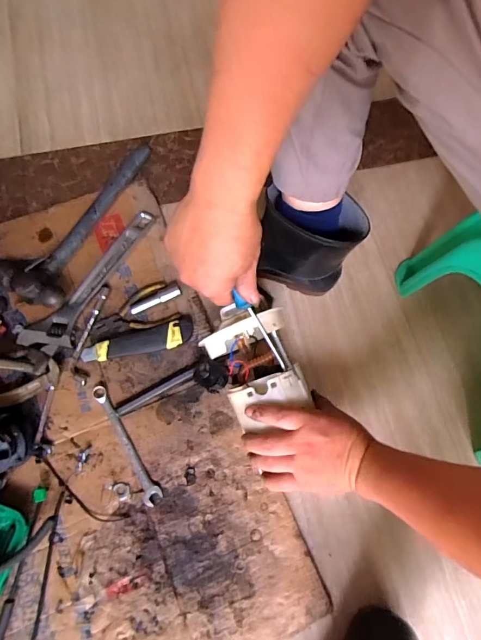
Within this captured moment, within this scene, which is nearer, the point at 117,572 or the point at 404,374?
the point at 117,572

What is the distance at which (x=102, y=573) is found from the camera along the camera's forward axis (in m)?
0.495

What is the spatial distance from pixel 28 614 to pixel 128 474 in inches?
7.57

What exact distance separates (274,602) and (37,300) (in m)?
0.510

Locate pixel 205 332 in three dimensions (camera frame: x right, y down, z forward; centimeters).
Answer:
(-5.3, 1.9, 59.6)

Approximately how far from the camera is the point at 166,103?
0.764 meters

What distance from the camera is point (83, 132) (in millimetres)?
719

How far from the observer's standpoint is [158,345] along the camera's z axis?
0.576 m

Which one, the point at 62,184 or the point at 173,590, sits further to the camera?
the point at 62,184

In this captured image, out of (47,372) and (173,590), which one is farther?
(47,372)

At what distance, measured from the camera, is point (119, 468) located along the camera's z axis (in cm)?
53.2

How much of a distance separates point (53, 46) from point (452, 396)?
970mm

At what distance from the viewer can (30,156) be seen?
699 mm

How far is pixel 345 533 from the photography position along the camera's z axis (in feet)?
1.719

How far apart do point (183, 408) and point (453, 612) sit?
0.437 m

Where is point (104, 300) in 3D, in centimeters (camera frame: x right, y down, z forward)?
(-20.6, -2.9, 59.5)

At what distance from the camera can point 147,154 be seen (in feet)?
2.313

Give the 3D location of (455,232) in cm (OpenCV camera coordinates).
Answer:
(29.3, -11.9, 53.6)

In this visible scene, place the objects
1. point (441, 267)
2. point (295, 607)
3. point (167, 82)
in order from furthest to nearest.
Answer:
1. point (167, 82)
2. point (441, 267)
3. point (295, 607)

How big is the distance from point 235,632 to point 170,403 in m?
0.292

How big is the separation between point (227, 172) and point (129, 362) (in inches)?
14.37

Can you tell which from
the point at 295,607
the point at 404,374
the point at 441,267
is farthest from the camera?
the point at 404,374

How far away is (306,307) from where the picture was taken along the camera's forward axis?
2.039ft
